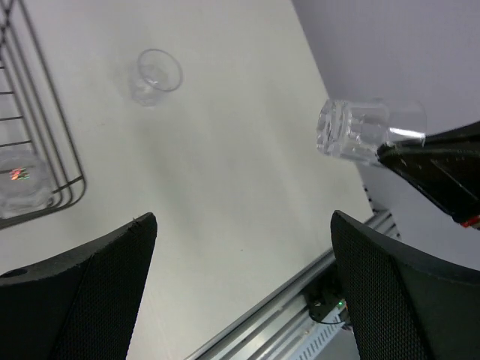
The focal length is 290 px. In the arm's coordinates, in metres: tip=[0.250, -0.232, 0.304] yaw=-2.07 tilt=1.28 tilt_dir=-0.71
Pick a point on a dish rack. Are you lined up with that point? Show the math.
Dish rack: at (34, 125)
Spot straight below the gripper: (108, 256)
Error right in the image ≈ -0.110 m
Error up in the image ≈ 0.151 m
Image right, in the arm's axes = (cos(yaw), sin(yaw)) = (cos(-2.07), sin(-2.07)) = (-0.479, -0.878)
Image up, in the arm's axes = (-sin(yaw), cos(yaw)) = (0.878, -0.479)
Move = error right × image right + error up × image up = -0.110 × (-0.479, -0.878) + 0.151 × (0.878, -0.479) = (0.185, 0.024) m
Goal = tip + move = (0.250, -0.232) + (0.185, 0.024) = (0.435, -0.208) m
Length of the move = √(0.185² + 0.024²) = 0.187 m
Lined up (within 0.02 m)? 0.187 ≥ 0.02, so no
